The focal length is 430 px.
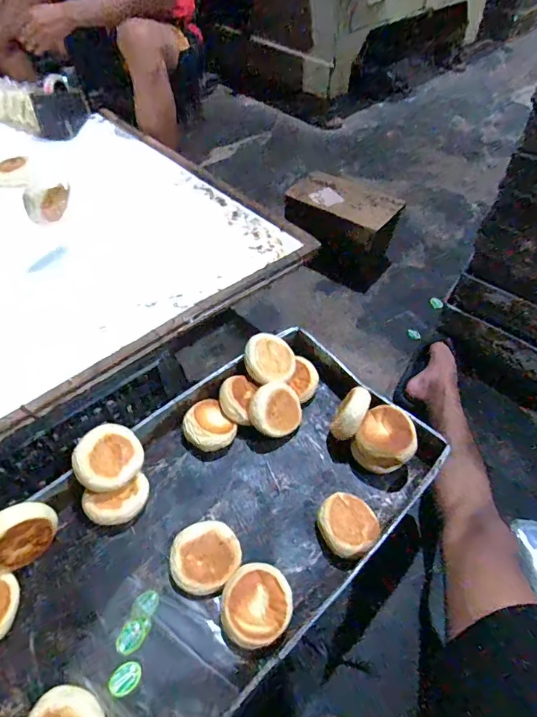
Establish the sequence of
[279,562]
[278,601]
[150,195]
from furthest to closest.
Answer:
[150,195] → [279,562] → [278,601]

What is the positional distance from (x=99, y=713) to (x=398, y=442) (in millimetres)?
532

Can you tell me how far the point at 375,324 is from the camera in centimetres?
118.9

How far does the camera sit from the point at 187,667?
1.813ft

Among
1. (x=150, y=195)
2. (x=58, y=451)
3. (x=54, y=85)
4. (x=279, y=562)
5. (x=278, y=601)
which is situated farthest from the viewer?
(x=54, y=85)

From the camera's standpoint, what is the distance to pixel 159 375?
80.1cm

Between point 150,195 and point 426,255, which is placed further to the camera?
point 426,255

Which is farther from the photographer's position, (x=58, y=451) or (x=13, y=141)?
(x=13, y=141)

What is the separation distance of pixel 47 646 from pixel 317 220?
1110mm

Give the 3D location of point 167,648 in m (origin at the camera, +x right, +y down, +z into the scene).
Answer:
(-0.133, 0.384, 0.565)

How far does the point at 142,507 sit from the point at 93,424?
185mm

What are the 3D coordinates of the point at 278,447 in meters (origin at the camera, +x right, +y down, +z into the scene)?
(0.018, 0.157, 0.756)

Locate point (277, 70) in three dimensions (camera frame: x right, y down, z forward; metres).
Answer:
(0.035, -1.099, 1.628)

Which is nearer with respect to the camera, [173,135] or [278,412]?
[278,412]

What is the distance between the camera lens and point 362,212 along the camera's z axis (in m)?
1.192

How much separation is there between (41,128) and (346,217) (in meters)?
0.889

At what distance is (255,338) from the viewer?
2.581 feet

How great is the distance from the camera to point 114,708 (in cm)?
52.0

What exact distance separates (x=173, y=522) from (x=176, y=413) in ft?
0.584

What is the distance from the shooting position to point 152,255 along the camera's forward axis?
0.894 m

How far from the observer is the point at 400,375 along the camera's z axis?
3.416 feet

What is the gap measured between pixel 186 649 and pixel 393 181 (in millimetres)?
1281

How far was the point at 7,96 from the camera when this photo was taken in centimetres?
120.3
